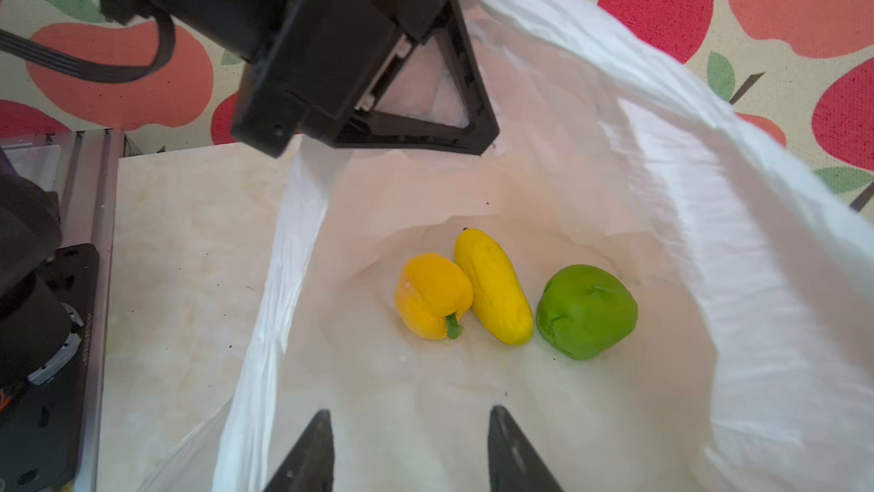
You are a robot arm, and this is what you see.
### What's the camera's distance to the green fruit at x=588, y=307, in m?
0.296 m.

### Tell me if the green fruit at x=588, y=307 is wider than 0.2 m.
No.

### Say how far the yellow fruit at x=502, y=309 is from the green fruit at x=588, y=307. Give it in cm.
6.9 cm.

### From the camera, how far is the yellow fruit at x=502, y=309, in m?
0.317 m.

